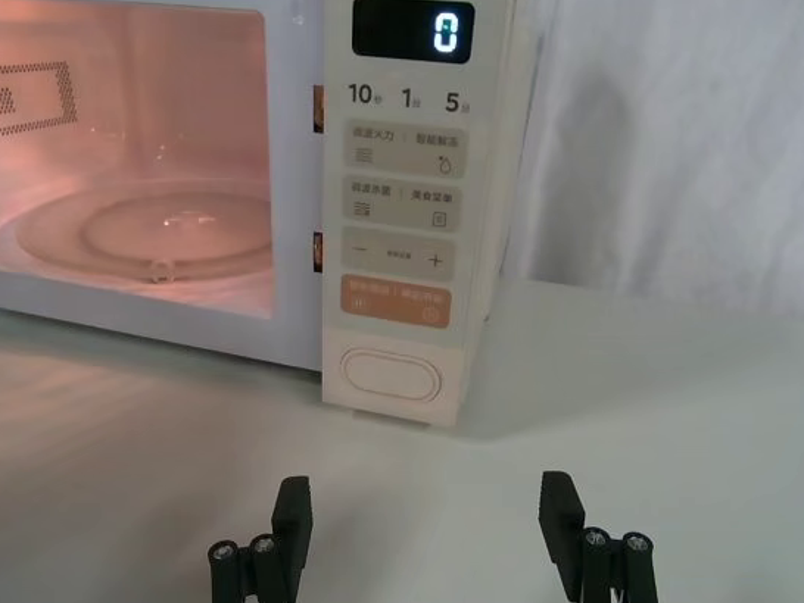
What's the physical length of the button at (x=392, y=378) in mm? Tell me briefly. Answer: around 58 millimetres
